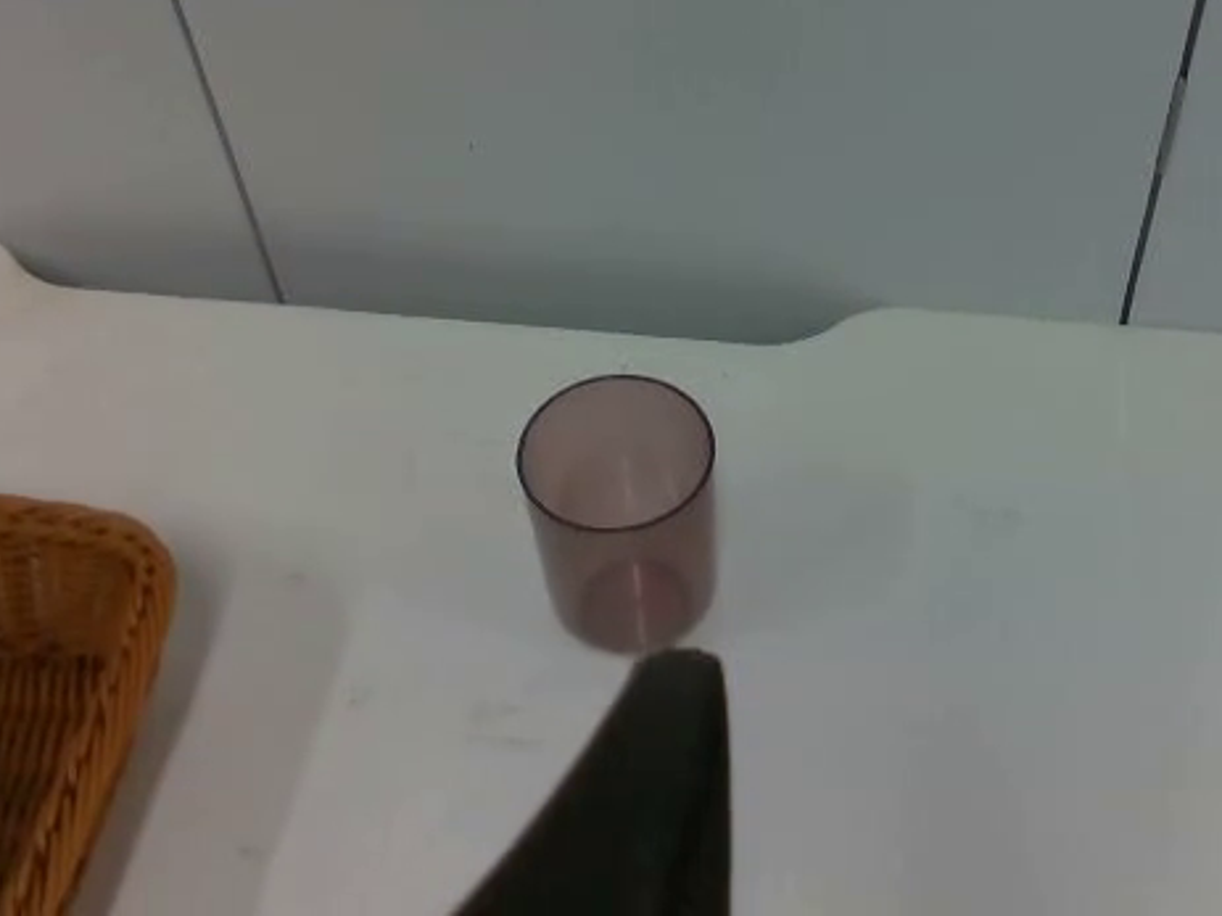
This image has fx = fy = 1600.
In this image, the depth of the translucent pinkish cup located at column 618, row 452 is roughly 61 cm.
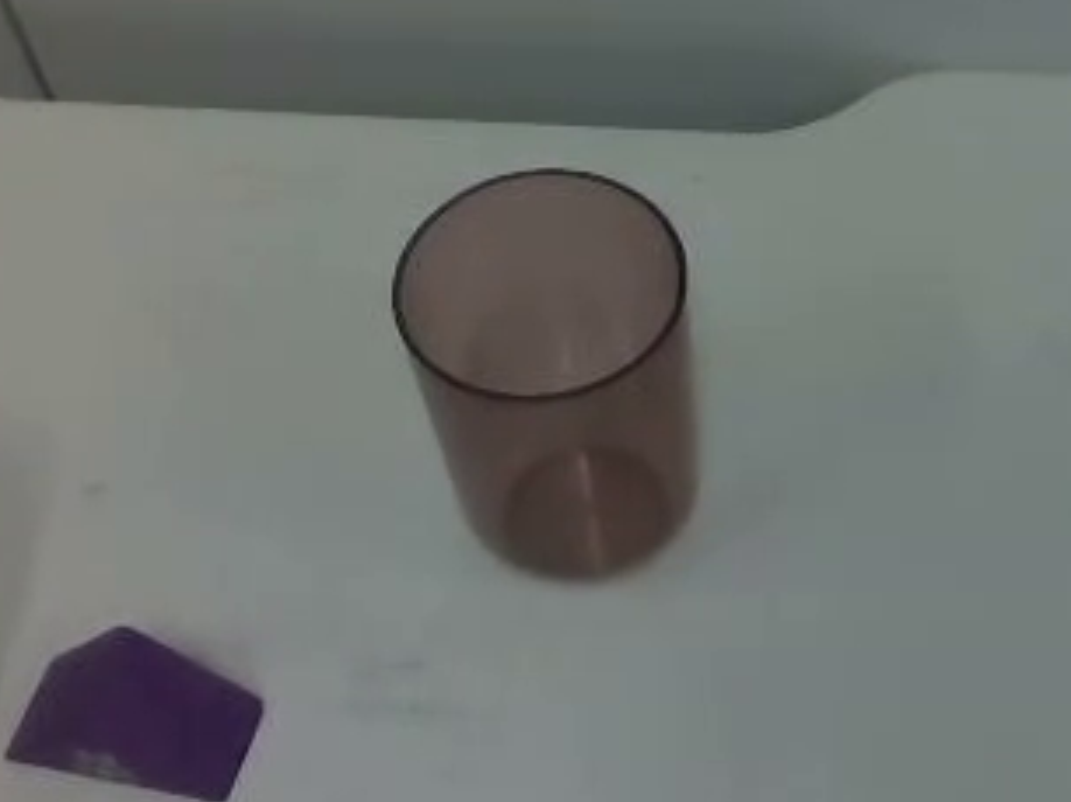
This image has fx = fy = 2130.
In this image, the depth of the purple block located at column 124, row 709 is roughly 52 cm.
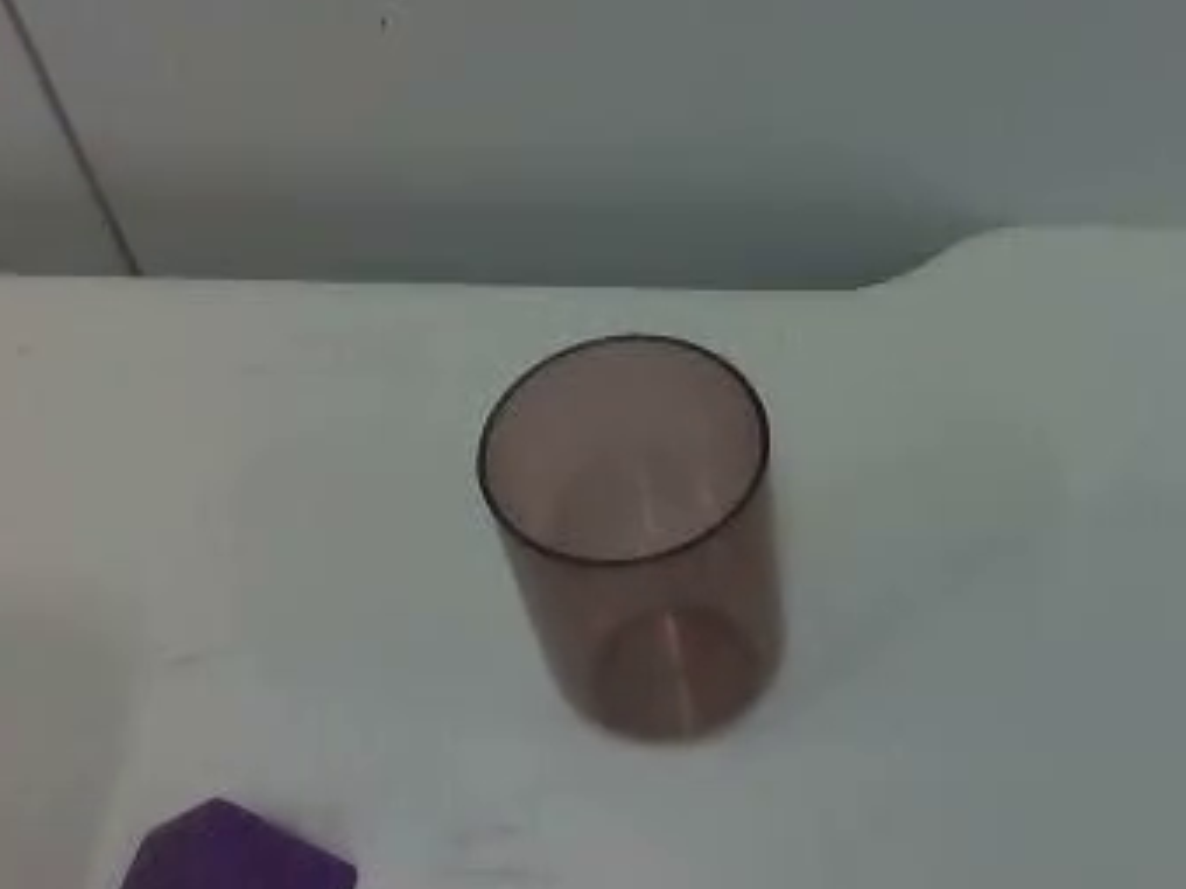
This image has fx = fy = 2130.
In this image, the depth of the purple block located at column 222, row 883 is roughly 53 cm.
